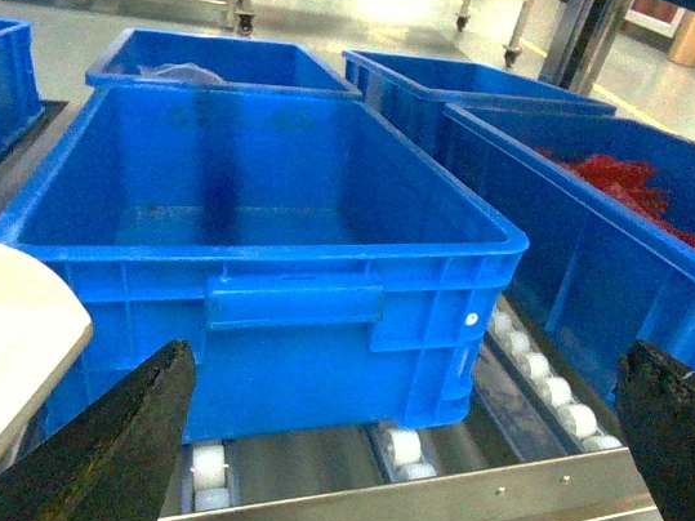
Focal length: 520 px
Give the depth of the large blue crate @ [272, 223] relative to the camera.

27.2 in

What is the distance between the camera and pixel [525, 337]?

21.7 in

Tell me the distance between pixel [534, 374] and the large blue crate @ [272, 223].

14.7 in

Which one is farther, camera-wise: pixel [7, 373] or pixel [65, 274]?

pixel [65, 274]

Please determine how far apart pixel [65, 274] and pixel [123, 271] are.

1.1 in

